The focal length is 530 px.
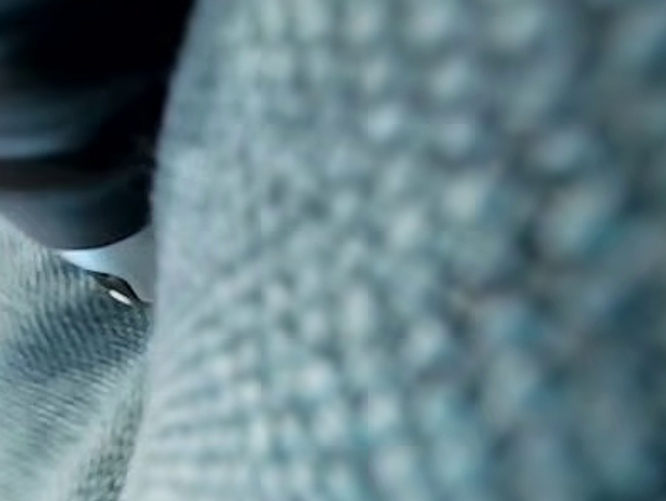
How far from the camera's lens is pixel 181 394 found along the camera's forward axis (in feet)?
0.252

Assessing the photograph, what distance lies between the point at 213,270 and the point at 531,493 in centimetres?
4.5

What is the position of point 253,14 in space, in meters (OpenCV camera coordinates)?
(-0.008, -0.024, 0.053)

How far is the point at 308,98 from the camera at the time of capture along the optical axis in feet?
0.179

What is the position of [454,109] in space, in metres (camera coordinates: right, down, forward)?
(0.011, -0.013, 0.050)

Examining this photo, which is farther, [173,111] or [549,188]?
[173,111]

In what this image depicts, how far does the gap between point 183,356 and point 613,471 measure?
2.11 inches

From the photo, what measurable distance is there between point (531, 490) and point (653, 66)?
35 millimetres

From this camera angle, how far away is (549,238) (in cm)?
5.0

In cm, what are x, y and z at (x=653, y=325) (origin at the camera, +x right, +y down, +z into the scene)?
(2.3, 0.5, 4.4)

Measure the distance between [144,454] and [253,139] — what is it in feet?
0.179

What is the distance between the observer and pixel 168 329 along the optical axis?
81 mm

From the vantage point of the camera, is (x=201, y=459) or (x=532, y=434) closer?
(x=532, y=434)

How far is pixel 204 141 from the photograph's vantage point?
71mm

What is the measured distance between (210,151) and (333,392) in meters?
0.036

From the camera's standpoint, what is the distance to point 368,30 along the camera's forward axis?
0.051 meters

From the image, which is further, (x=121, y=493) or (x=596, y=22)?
(x=121, y=493)

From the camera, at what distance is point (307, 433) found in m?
0.060

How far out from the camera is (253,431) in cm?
6.5

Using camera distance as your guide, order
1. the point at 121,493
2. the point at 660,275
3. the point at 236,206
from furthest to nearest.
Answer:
the point at 121,493, the point at 236,206, the point at 660,275

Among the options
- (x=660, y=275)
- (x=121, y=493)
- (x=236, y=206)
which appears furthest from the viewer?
(x=121, y=493)

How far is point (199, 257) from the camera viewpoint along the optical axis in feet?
0.249
